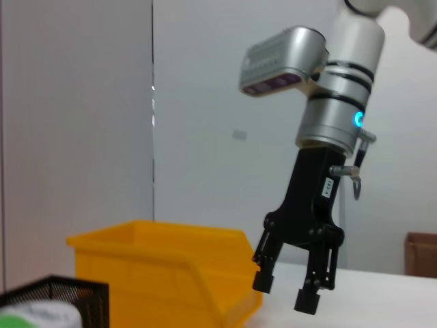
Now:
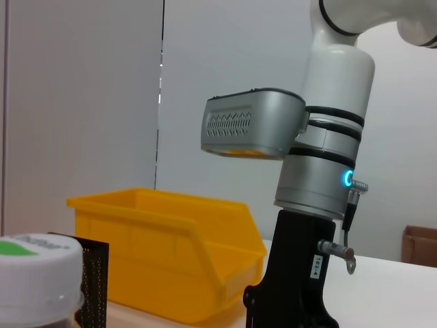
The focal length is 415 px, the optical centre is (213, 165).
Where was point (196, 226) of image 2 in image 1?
[193, 259]
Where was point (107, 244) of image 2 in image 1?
[107, 284]
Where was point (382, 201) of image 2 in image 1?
[381, 209]
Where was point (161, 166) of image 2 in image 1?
[158, 194]
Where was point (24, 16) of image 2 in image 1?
[16, 62]
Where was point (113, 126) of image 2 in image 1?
[108, 159]
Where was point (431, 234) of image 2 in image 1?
[432, 239]
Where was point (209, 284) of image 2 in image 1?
[210, 316]
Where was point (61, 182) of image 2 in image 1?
[59, 220]
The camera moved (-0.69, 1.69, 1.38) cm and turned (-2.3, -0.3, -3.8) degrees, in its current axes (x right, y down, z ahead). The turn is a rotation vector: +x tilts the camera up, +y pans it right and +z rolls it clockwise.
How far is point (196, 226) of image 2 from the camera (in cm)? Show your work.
Same point in image 1: (193, 259)
Lens distortion: small
Corrected for the turn = (193, 259) rotated by (2.3, 0.3, 3.8) degrees = (190, 240)
Shift in y = 240 - 226 = 14 px
Pixels from centre = 240 - 165 = 75 px
Depth = (focal length · move down - pixels from centre · move ahead) / shift = (415 · 1.69 - 75 · 1.38) / 14 = (701.35 - 103.5) / 14 = 597.85 / 14 = 42.7 cm
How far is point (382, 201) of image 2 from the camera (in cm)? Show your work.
Same point in image 1: (381, 209)
Lens distortion: small
Corrected for the turn = (381, 209) rotated by (2.3, 0.3, 3.8) degrees = (380, 203)
Shift in x = 380 - 382 = -2 px, too small to triangulate
Depth ≈ 239.0 cm
